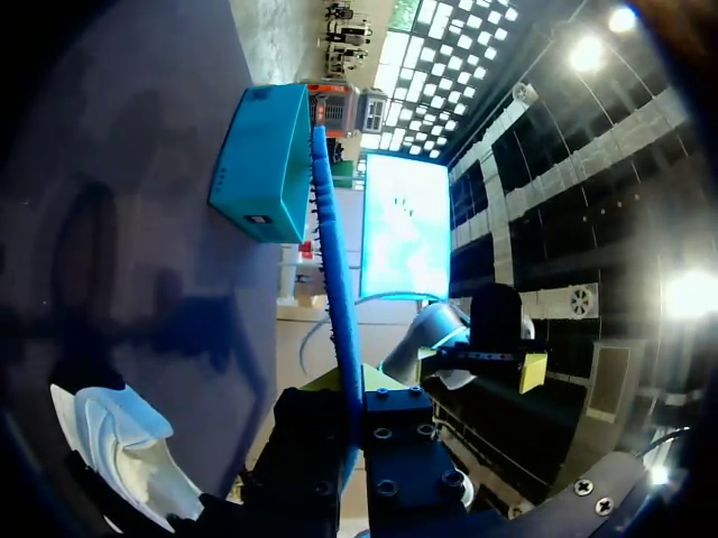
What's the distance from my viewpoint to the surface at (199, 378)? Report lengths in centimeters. About 32.6 cm.
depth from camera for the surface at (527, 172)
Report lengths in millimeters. About 4067 mm from the camera.
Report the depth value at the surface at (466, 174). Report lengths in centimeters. 620.8 cm.
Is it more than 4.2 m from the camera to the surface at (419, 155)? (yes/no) yes
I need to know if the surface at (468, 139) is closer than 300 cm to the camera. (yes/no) no
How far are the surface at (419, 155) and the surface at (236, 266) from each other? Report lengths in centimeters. Estimated: 817.4 cm.
